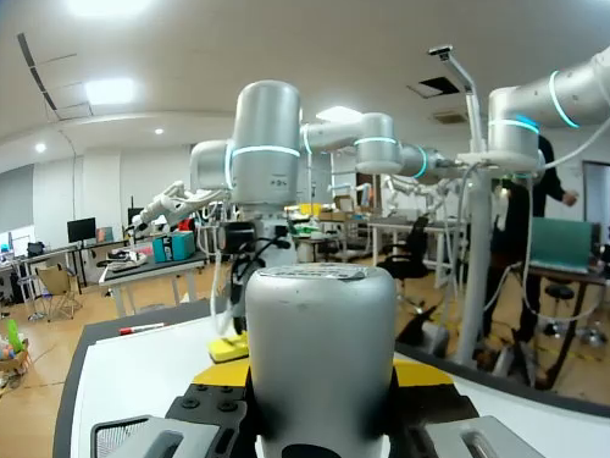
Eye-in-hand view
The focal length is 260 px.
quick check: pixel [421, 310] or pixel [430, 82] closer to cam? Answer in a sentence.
Pixel [421, 310] is the nearer one.

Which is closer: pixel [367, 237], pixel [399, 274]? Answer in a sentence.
Pixel [399, 274] is nearer the lens.

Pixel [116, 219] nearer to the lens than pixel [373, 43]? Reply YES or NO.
NO

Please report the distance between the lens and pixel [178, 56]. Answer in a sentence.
It's roughly 198 centimetres from the lens.

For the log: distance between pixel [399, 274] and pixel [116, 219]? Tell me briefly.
Estimated: 476 centimetres.

